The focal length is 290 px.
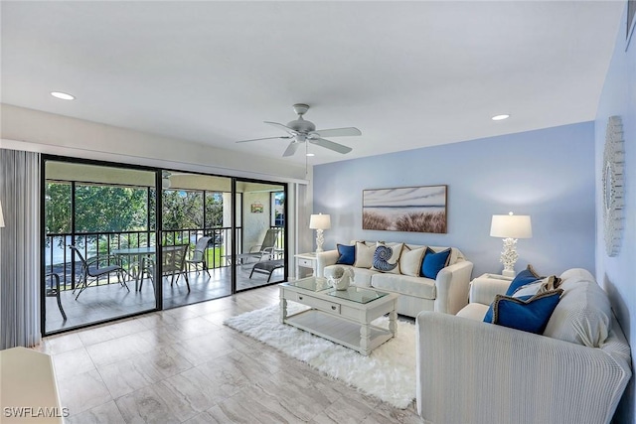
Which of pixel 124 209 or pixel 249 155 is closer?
pixel 124 209

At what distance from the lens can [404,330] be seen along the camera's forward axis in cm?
333

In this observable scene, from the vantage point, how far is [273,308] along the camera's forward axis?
402cm

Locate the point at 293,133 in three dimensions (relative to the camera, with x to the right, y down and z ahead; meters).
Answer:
(-0.23, -0.73, 2.72)

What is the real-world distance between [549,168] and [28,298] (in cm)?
578

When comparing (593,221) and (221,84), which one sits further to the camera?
(593,221)

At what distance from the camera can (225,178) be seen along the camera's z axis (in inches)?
196

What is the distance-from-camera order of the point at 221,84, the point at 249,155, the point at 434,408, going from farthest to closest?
the point at 249,155
the point at 221,84
the point at 434,408

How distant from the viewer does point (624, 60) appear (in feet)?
4.90

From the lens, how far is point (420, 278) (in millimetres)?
3781

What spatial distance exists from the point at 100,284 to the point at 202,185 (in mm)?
2156

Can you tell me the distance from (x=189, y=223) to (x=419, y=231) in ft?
12.4

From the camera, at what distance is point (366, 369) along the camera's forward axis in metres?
2.47

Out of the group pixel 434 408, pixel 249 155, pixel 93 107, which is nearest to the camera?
pixel 434 408

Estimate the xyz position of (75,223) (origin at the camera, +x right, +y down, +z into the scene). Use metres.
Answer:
(-3.01, 0.15, 3.61)

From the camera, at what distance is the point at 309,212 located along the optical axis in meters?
6.04

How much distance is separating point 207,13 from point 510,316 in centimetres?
235

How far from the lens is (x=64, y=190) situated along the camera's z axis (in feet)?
11.3

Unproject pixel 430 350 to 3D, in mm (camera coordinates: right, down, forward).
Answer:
(715, 876, 1850)

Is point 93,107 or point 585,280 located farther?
point 93,107

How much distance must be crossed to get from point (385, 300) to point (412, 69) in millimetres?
2140

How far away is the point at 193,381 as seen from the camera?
2.33m

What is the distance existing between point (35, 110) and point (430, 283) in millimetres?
4575
